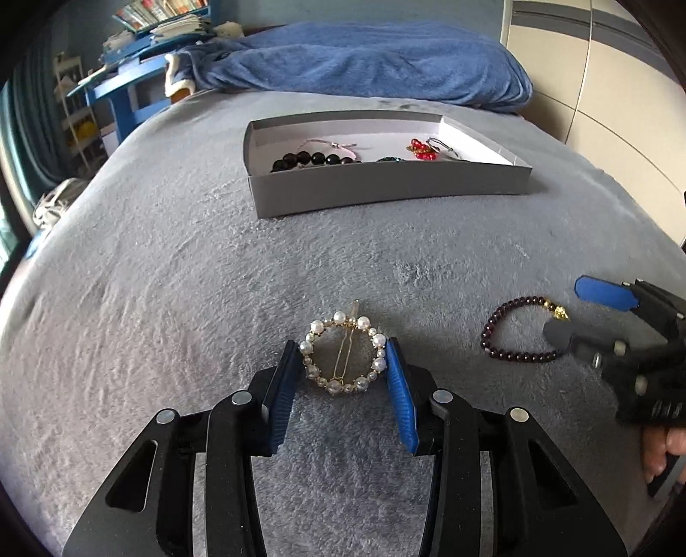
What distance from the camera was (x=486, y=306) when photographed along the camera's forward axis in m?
0.139

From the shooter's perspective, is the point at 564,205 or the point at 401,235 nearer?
the point at 401,235

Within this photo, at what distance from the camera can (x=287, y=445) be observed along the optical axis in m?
0.090

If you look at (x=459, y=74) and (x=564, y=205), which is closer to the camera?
(x=564, y=205)

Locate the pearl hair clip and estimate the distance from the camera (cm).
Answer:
(342, 358), 11.7 cm

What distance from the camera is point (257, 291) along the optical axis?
5.60 inches

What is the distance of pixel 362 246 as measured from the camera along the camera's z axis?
16.9cm

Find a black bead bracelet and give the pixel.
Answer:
(313,161)

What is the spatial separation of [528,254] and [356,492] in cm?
20.1

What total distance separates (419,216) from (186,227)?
185 millimetres

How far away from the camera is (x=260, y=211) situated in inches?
7.04

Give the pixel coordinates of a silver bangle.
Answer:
(444, 146)

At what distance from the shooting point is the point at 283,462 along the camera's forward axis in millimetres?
85

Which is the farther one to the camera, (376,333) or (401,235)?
(401,235)

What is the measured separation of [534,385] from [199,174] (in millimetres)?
344

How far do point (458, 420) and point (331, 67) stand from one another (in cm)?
97.2

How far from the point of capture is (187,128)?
1.268 ft

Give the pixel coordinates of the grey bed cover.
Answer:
[172,279]

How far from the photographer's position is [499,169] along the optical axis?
0.683 ft

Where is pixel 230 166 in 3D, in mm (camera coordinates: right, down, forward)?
(-127, -131, 256)

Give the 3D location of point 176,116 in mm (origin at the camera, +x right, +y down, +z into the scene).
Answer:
(-383, -383, 425)
